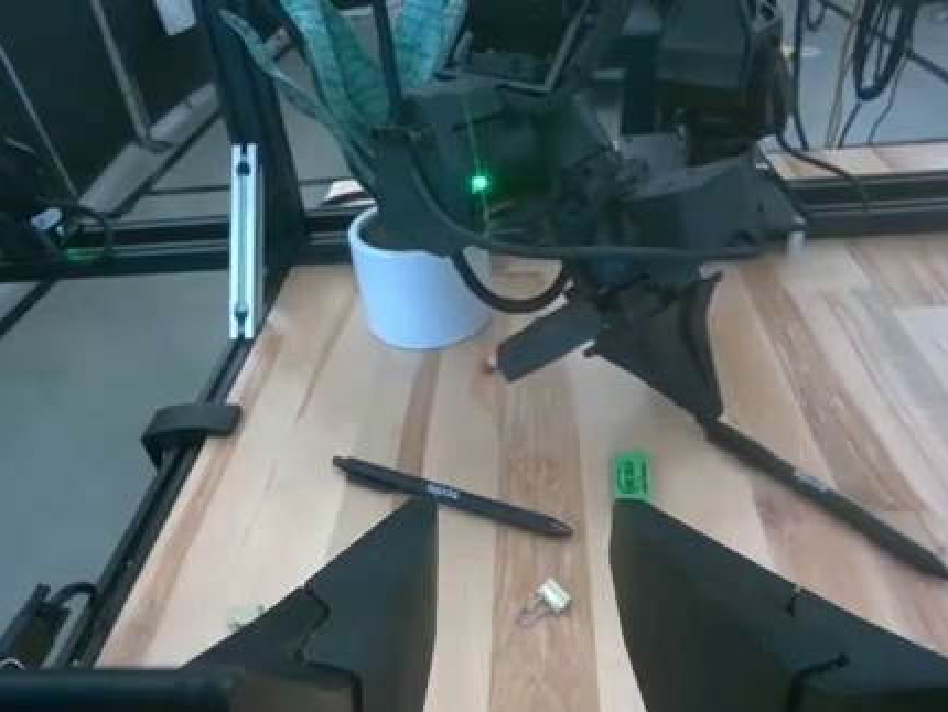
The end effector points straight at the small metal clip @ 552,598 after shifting 33 millimeters to the right and 148 millimeters down.
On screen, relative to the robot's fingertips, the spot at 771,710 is lower.
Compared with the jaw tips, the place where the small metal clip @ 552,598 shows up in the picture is lower.
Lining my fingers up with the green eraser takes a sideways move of 83 millimeters to the right.
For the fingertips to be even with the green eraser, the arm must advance 262 millimeters.
